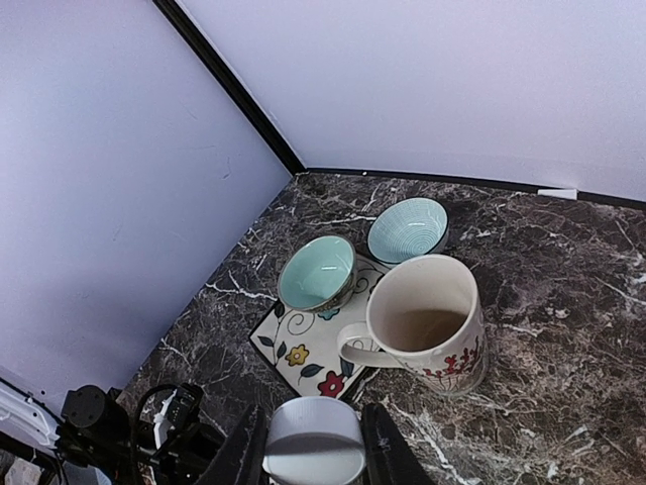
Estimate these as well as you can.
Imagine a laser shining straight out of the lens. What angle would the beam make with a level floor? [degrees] 36
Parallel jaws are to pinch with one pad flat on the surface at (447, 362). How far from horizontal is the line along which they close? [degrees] 3
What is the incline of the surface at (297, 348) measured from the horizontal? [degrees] 4
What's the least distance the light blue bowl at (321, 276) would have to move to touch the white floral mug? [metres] 0.10
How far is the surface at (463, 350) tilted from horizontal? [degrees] 88
